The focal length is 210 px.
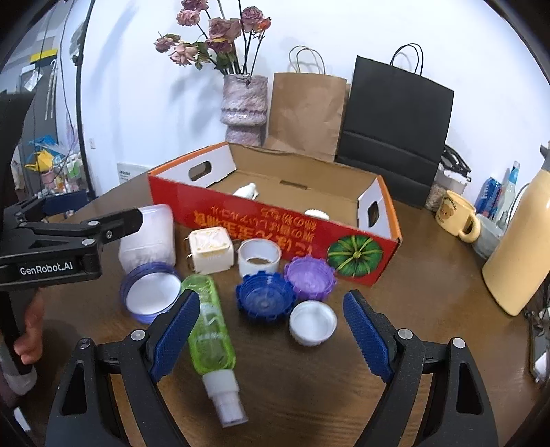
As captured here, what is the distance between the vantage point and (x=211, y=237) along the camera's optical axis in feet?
0.714

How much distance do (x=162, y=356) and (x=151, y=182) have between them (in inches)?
10.20

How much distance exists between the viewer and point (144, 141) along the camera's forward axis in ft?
2.612

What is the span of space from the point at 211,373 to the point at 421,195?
0.543 meters

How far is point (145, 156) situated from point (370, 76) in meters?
0.981

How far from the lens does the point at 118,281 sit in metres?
0.187

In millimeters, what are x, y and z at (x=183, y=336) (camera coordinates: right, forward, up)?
(-42, 85, -49)

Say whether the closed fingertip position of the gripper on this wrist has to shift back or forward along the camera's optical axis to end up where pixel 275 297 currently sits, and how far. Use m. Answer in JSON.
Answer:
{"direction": "forward", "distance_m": 0.060}

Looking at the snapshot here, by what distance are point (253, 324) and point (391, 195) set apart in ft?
1.475

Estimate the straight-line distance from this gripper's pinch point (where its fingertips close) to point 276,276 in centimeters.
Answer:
6.8

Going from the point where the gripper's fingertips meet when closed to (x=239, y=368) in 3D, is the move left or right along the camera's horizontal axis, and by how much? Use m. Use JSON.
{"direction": "left", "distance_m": 0.027}

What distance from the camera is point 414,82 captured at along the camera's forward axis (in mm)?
298

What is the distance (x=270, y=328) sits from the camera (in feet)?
0.572

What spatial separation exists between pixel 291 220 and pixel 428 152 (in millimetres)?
416

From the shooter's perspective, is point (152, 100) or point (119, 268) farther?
point (152, 100)

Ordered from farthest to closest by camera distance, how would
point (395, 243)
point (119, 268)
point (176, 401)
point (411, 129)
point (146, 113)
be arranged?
point (146, 113) → point (411, 129) → point (119, 268) → point (395, 243) → point (176, 401)

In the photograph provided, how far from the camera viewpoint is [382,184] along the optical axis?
31.0 centimetres

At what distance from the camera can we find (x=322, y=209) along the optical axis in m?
0.360

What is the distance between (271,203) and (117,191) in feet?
1.093

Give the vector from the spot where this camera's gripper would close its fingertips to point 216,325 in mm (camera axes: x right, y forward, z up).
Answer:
(-42, 13, -32)

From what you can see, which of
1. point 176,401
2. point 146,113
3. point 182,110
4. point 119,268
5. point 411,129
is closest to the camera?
point 176,401

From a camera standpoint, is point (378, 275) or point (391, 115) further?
point (391, 115)

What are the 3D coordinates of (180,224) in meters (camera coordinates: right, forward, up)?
(-0.129, 0.279, 0.012)

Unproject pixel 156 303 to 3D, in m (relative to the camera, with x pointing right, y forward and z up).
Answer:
(-0.110, 0.173, -0.067)

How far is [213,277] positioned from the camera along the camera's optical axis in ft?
0.701

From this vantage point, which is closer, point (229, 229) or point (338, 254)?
point (338, 254)

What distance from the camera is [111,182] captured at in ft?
3.521
